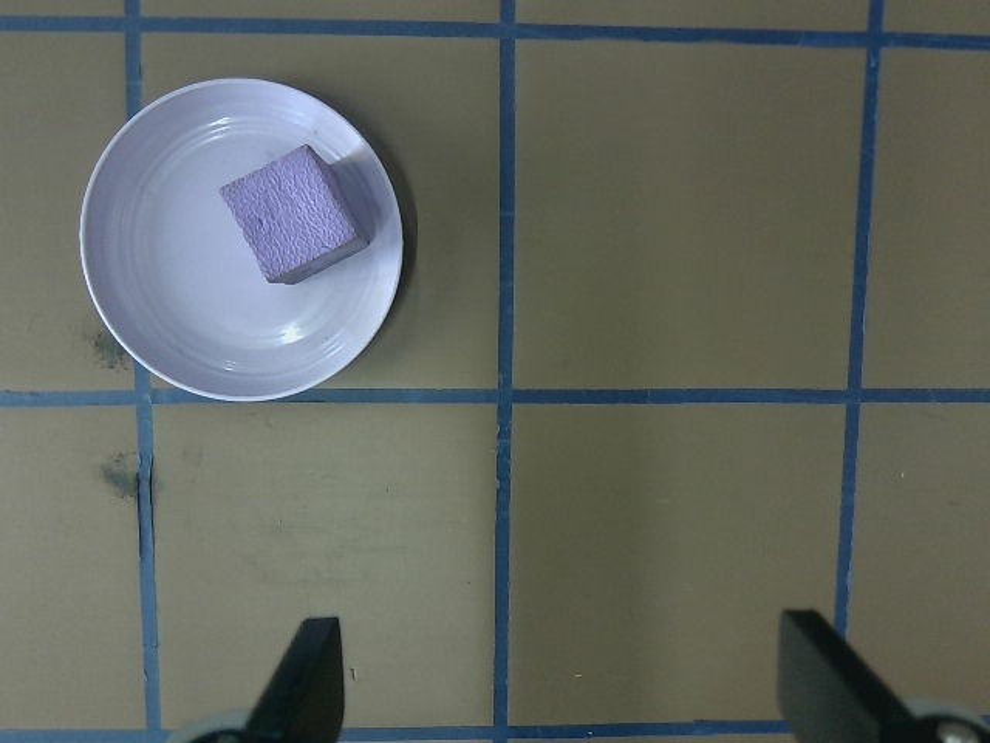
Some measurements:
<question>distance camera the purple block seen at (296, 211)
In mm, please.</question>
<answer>406 mm or so.</answer>
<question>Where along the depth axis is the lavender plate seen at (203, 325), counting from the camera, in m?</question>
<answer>About 0.467 m from the camera.</answer>
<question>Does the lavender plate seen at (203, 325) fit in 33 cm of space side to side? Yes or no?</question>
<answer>yes</answer>
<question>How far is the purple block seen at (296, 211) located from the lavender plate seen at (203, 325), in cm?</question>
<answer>11.7 cm</answer>
